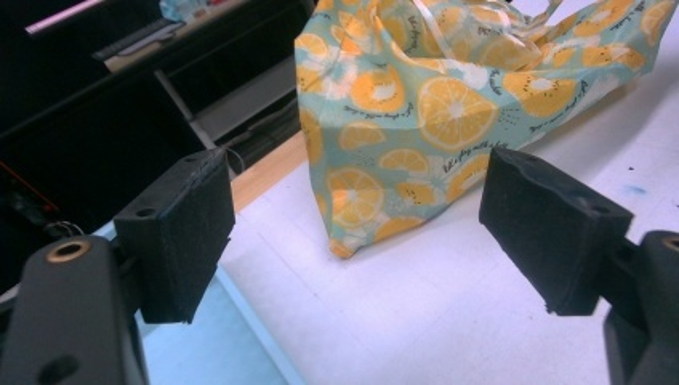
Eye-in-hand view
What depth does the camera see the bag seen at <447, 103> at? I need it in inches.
approximately 8.5 in
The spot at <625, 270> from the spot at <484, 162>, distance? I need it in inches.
approximately 7.3 in
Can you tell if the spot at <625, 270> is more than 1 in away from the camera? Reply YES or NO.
YES
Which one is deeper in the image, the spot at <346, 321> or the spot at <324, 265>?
the spot at <324, 265>
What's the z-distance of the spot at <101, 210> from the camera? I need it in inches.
approximately 65.3 in
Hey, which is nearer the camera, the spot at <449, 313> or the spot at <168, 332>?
the spot at <449, 313>
